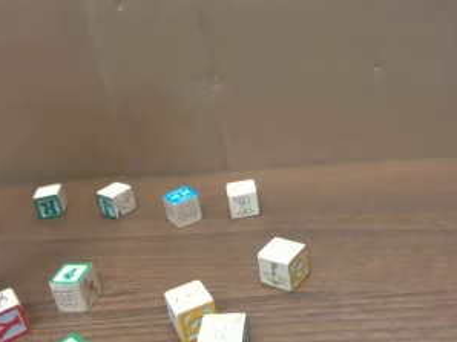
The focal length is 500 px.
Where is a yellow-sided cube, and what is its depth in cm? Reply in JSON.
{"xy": [189, 301], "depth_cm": 37.0}
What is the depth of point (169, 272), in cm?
46.2
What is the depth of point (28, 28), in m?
0.638
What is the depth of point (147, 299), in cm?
43.0
